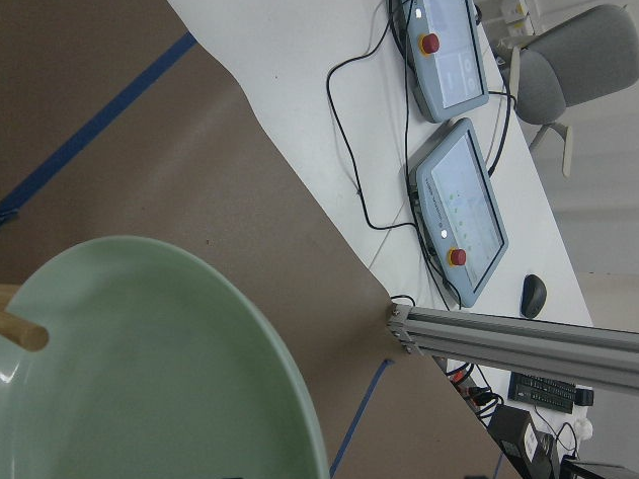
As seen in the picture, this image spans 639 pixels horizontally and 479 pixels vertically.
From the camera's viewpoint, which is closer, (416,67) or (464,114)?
(416,67)

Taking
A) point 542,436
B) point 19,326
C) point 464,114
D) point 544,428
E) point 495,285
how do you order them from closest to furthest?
point 19,326
point 464,114
point 495,285
point 542,436
point 544,428

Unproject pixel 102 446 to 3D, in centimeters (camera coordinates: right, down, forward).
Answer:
(-9.7, 9.3, 21.1)

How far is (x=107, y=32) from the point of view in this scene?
1.087ft

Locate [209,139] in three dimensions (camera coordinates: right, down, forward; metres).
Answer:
(-0.091, -0.083, 0.389)

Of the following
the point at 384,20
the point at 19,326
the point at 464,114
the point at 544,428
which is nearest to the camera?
the point at 19,326

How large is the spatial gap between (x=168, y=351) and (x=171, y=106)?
0.227 metres

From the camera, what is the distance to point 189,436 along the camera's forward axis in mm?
195

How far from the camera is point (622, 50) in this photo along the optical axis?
4.753 ft

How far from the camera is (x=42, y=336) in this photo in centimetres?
15.4

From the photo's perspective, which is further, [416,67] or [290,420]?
[416,67]

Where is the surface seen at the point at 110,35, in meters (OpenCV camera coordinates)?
(-0.147, -0.144, 0.333)

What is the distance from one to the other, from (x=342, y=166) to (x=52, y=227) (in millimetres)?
420

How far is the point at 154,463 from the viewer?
19.9cm

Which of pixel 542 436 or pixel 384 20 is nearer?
pixel 384 20

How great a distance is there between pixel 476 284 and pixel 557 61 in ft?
3.498

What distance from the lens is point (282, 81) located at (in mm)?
578

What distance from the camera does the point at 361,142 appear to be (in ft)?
2.252

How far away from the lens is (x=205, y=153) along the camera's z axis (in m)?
0.386

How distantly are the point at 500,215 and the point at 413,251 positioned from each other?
1.124ft

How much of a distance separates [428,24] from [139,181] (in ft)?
1.944

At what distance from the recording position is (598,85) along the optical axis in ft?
5.252

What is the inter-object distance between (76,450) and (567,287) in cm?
141.2
